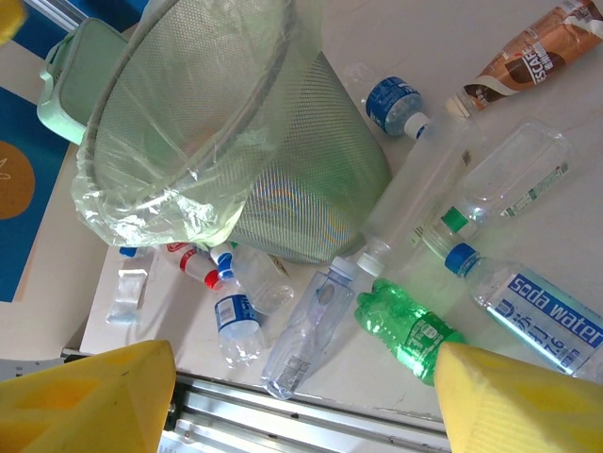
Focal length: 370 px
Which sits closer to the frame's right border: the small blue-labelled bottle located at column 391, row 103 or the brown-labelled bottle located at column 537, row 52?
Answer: The brown-labelled bottle.
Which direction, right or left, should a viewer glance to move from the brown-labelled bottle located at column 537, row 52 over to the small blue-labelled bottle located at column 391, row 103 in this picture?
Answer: Left.
